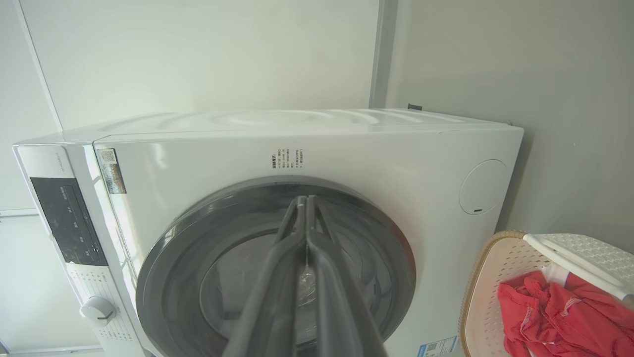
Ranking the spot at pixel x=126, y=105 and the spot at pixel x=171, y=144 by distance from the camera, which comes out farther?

spot at pixel x=126, y=105

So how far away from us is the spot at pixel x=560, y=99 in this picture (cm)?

39.3

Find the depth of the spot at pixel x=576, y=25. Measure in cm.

35.3

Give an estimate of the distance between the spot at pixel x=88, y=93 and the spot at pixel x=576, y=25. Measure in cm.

127.1

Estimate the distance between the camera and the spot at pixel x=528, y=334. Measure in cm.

37.0

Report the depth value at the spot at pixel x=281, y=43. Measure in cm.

84.6

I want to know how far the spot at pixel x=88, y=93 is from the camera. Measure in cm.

78.9

